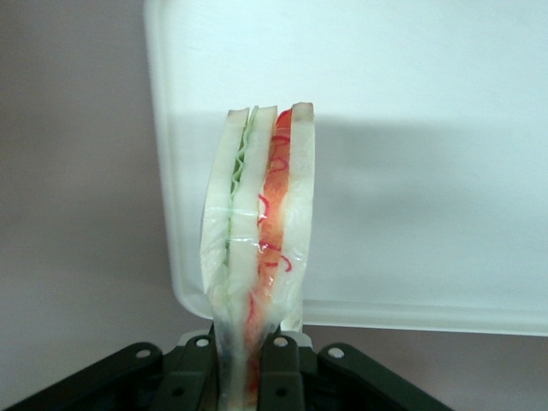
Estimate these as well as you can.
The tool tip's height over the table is 11 cm.
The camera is 24 cm above the table.
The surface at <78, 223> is 0 cm above the table.
